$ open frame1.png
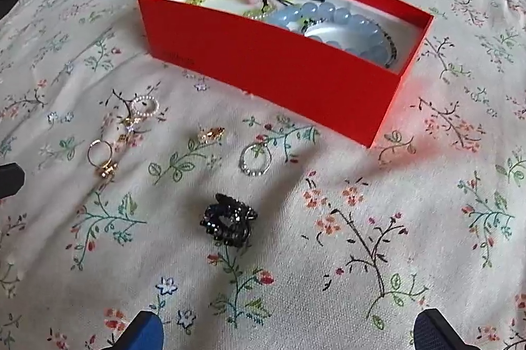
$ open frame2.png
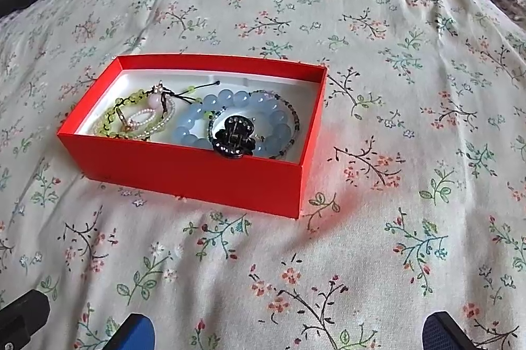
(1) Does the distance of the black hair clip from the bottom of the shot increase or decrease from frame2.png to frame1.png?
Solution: Decrease.
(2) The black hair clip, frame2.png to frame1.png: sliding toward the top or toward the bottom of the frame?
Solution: Toward the bottom.
